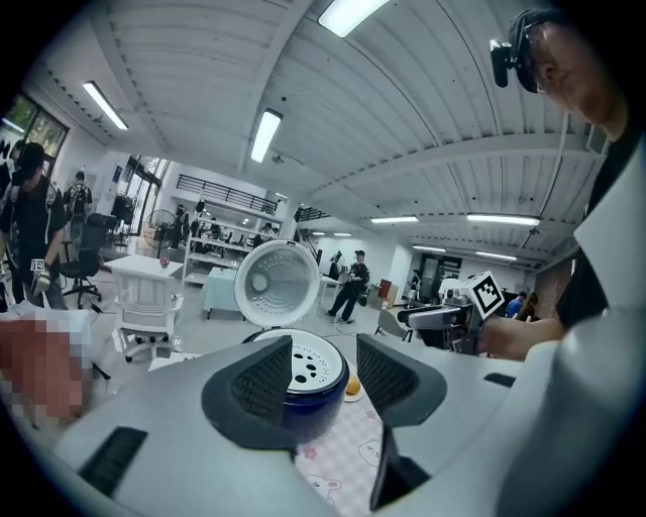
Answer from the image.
### depth from camera for the cooker located at (309, 395)
Roughly is fine.
0.2 m

### Could you estimate how far point (251, 312) is from the camera?
[A] 0.4 m
[B] 0.8 m
[A]

### Compute the depth of point (297, 153) in camera coordinates.
[A] 2.4 m
[B] 1.4 m
[A]

### What depth would a depth sensor at the camera report for point (318, 146)?
[A] 2.1 m
[B] 3.0 m
[A]

### What distance separates point (431, 218) from the camera?
[A] 1.6 m
[B] 0.8 m
[C] 0.4 m
[D] 3.2 m
[D]

### Would you say point (317, 156) or point (373, 363) is farther from the camera?
[A] point (373, 363)
[B] point (317, 156)
[B]

### Is point (267, 398) less than 0.043 m away from where the picture was taken?
[A] No
[B] Yes
[A]

### Estimate the real-world distance between point (373, 363) and point (251, 312).
[A] 1.5 m
[B] 0.8 m
[C] 2.8 m
[D] 0.4 m
[D]

